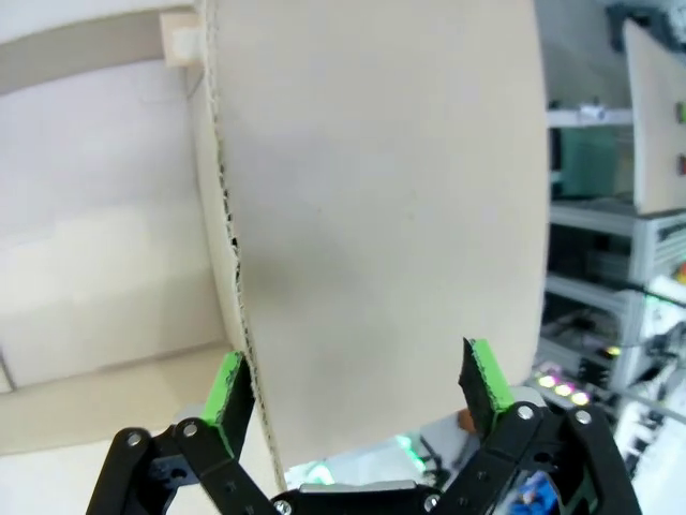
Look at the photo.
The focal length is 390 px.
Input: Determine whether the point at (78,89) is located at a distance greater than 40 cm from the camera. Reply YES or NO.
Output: NO
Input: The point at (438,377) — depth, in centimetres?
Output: 44.4
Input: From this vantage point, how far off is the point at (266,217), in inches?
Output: 12.7
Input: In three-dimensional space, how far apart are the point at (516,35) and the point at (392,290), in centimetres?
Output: 34.9
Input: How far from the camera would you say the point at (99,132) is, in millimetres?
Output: 248
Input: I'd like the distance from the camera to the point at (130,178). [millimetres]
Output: 267
